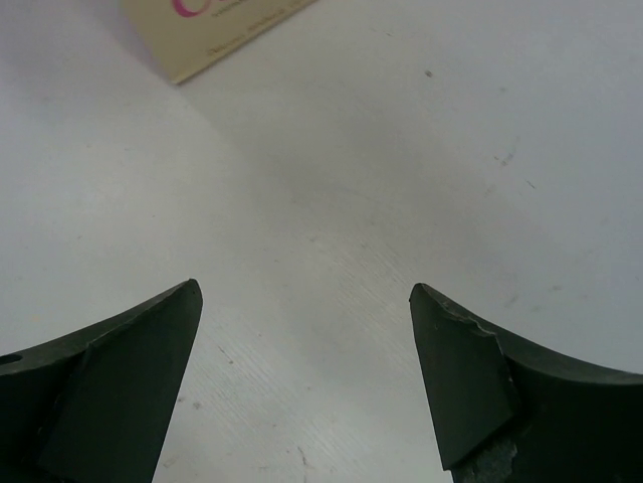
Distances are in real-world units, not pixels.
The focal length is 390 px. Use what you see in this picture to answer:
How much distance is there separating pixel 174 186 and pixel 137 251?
6.9cm

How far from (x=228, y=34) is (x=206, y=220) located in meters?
0.173

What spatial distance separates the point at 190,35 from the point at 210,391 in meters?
0.312

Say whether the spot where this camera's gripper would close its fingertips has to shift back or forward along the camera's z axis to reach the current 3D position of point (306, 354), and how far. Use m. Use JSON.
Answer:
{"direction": "forward", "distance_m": 0.200}

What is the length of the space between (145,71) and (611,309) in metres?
0.493

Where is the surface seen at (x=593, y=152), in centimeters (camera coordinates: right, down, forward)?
(25.7, -9.0, 36.8)

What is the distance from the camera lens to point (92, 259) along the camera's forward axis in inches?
14.30

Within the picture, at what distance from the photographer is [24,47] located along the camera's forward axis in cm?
39.0

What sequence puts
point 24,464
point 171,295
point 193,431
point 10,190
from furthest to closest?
point 10,190 > point 193,431 > point 171,295 > point 24,464

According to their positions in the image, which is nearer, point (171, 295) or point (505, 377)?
point (505, 377)

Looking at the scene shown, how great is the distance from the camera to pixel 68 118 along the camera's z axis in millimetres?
380

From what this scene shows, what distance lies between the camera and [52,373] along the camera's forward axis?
0.068 m

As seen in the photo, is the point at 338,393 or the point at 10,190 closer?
the point at 338,393

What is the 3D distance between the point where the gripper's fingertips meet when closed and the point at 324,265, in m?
0.210

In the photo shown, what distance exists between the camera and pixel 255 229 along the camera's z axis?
364 millimetres

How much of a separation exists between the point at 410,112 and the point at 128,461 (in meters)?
0.359

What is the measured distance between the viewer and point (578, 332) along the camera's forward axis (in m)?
0.348

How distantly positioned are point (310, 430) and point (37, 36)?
0.465 metres

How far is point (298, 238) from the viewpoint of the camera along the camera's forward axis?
1.189 ft

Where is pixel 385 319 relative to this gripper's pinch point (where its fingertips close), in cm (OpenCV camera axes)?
(6.3, 4.8, 20.3)

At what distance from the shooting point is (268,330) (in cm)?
35.3

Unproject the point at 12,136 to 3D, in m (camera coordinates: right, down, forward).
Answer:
(-0.302, -0.108, 0.379)

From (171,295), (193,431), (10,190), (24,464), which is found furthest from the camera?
(10,190)

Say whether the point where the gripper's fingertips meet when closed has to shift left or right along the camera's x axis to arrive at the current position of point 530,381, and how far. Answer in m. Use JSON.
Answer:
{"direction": "right", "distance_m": 0.042}

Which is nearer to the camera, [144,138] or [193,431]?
[193,431]

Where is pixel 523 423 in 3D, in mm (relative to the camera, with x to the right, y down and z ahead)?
(36, 31, 69)

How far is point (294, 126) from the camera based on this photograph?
1.232 ft
